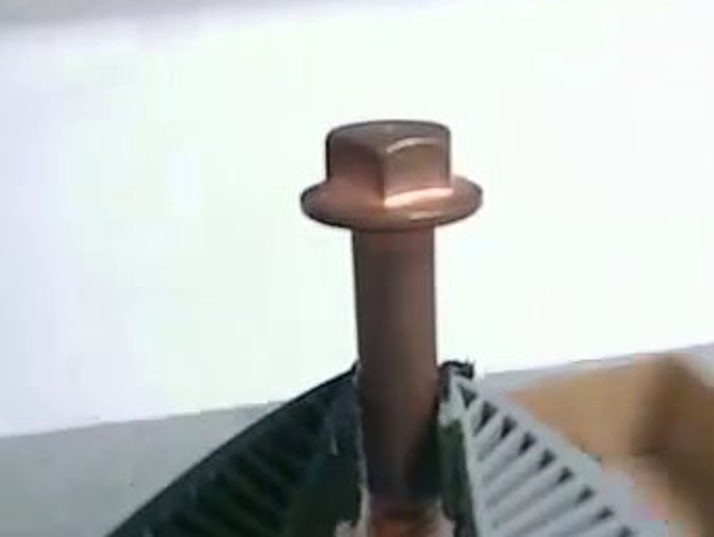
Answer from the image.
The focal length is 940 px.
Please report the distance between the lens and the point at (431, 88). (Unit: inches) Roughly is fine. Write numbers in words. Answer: Eighteen inches.
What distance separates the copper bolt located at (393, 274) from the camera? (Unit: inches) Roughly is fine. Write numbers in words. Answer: Four inches.
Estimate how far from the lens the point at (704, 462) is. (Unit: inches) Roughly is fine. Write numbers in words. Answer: Fifteen inches.
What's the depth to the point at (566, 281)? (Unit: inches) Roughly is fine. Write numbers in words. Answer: Twenty inches.
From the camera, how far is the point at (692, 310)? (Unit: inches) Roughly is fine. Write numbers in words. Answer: Twenty inches.
